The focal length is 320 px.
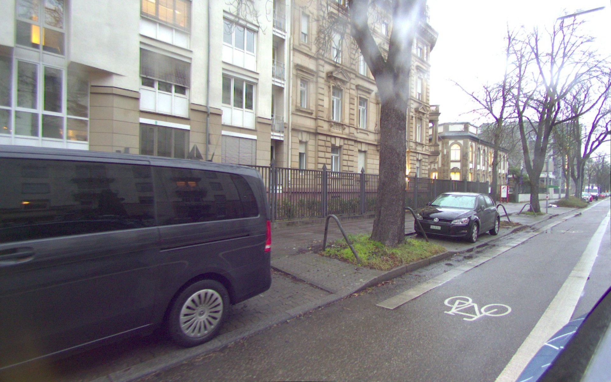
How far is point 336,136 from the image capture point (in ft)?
70.0

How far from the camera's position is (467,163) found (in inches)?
1569

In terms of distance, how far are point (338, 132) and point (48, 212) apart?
19.8 metres

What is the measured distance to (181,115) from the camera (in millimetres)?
14263

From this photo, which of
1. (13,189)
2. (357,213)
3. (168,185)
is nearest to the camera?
(13,189)

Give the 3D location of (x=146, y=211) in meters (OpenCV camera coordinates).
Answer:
(-1.38, 0.20, 2.80)

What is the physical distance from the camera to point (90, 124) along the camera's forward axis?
1210cm

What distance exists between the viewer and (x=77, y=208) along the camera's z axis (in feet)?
8.16

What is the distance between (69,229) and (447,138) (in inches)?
1720

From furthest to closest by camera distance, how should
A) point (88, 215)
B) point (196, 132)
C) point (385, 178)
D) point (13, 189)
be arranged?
point (196, 132), point (385, 178), point (88, 215), point (13, 189)

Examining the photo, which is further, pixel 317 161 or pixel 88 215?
pixel 317 161

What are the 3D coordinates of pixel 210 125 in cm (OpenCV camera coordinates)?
(-432, -284, 1505)

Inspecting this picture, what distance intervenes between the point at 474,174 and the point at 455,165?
3.67m

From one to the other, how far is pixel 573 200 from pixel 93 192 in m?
41.3

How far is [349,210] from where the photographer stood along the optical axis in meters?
13.5

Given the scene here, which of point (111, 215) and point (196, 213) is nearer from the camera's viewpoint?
point (111, 215)

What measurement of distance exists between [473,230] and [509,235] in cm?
313

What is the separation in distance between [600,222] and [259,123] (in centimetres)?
1704

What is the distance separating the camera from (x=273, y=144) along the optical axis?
1879 centimetres

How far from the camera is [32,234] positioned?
7.60 feet

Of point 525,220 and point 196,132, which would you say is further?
point 525,220

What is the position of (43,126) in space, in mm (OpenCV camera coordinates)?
(-10980, -2505, 13452)

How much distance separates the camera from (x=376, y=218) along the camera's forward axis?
7.46m
